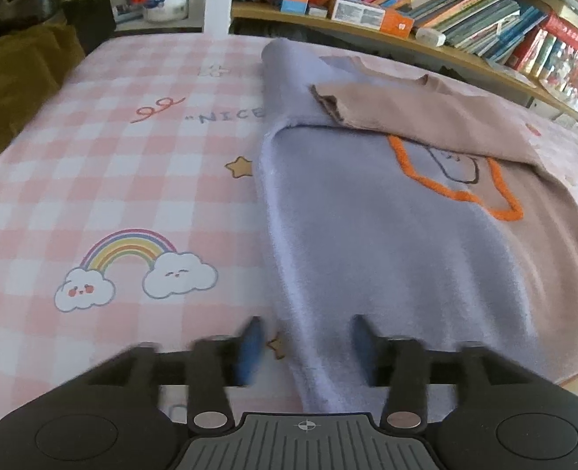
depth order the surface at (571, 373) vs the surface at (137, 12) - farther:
the surface at (137, 12)
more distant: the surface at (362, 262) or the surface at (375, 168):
the surface at (375, 168)
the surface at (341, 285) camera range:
17.7 centimeters
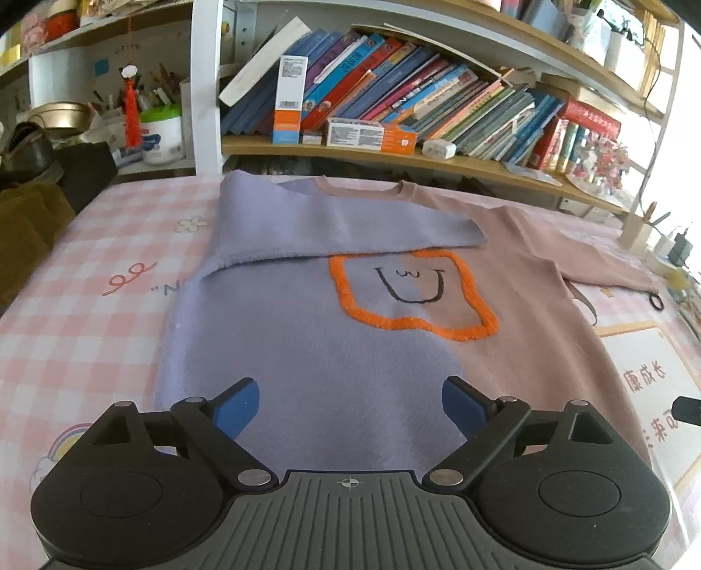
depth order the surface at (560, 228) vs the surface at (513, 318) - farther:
the surface at (560, 228)
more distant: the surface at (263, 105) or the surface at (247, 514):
the surface at (263, 105)
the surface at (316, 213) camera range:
34.6 centimeters
